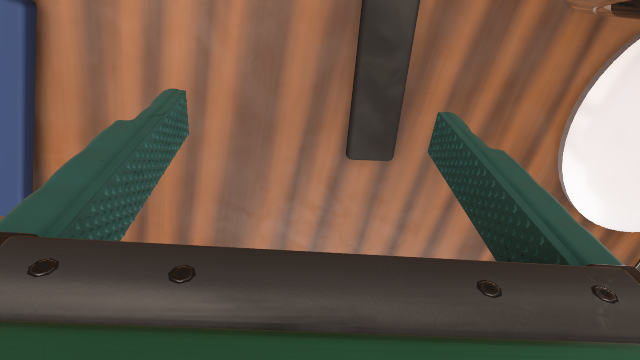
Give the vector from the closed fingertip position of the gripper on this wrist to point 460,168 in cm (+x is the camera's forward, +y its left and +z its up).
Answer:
(-3.4, -6.5, -2.5)

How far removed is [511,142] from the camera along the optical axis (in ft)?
1.363

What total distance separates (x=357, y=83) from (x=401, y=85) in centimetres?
4.1

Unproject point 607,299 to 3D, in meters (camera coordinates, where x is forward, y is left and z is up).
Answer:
(0.077, -0.056, -0.023)

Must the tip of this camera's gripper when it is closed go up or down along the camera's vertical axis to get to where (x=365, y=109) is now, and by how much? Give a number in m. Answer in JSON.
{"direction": "up", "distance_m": 0.037}

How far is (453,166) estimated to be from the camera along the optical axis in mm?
180

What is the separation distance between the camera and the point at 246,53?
357 millimetres

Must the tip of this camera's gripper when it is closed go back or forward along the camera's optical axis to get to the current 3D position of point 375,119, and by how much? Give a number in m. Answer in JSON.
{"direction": "forward", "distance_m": 0.174}

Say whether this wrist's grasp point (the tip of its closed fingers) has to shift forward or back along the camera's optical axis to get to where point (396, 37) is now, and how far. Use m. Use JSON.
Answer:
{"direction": "forward", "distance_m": 0.138}

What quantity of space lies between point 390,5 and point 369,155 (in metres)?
0.140

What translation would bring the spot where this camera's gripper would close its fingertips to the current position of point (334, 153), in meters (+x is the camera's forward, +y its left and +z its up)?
(0.204, -0.019, -0.002)

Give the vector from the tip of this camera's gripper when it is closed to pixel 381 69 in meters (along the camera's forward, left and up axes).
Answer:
(0.151, -0.060, 0.071)

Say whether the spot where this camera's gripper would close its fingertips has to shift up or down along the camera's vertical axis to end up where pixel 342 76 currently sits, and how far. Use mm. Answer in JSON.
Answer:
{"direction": "up", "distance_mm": 68}

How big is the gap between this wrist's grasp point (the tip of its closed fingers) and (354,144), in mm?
189

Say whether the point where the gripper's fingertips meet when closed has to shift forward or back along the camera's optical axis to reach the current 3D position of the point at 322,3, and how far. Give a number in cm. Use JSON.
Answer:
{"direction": "forward", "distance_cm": 13.5}

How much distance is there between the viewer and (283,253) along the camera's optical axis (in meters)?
0.079

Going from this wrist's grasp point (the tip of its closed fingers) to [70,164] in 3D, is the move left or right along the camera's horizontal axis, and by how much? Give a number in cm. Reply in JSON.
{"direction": "left", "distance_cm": 7.4}

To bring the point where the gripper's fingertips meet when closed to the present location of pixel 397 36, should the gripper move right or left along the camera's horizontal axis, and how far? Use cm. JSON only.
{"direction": "right", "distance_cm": 7.2}

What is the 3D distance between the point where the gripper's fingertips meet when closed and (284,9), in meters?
0.182
